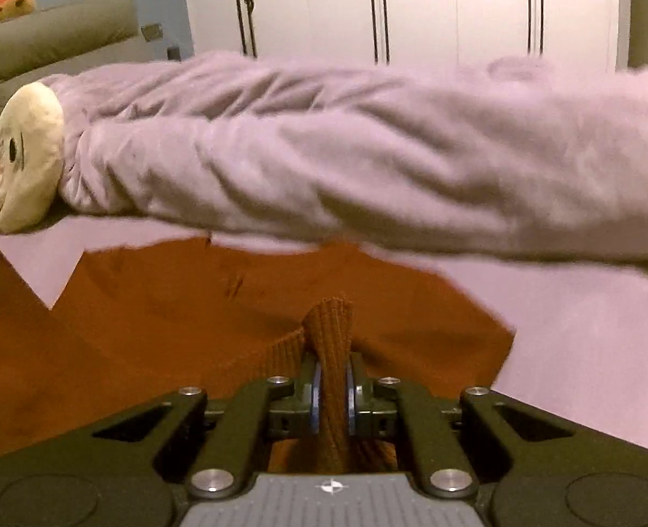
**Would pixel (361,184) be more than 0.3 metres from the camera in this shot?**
yes

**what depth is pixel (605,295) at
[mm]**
about 328 millimetres

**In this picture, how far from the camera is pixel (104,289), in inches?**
about 16.6 inches

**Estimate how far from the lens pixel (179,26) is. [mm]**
about 2131 millimetres

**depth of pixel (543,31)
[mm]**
about 1537 millimetres

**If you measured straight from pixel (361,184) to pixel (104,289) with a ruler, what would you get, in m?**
about 0.321 metres

